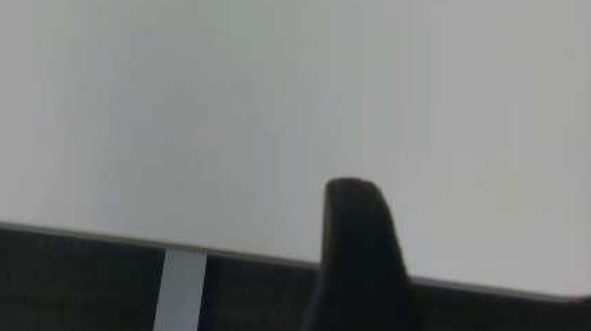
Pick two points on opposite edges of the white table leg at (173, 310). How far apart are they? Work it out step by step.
Real span: about 6.2 cm
Edges: (157, 308), (198, 314)
Span in the image = sqrt((198 - 157)^2 + (314 - 308)^2) = 41 px
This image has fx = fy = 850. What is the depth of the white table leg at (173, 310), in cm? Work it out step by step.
Depth = focal length * real span / span in the image = 850 * 6.2 / 41 = 128.5 cm
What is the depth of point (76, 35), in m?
0.53
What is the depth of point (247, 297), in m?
1.30
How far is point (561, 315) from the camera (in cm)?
125.3
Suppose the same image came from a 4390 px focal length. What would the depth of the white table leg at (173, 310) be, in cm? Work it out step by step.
Depth = focal length * real span / span in the image = 4390 * 6.2 / 41 = 663.9 cm
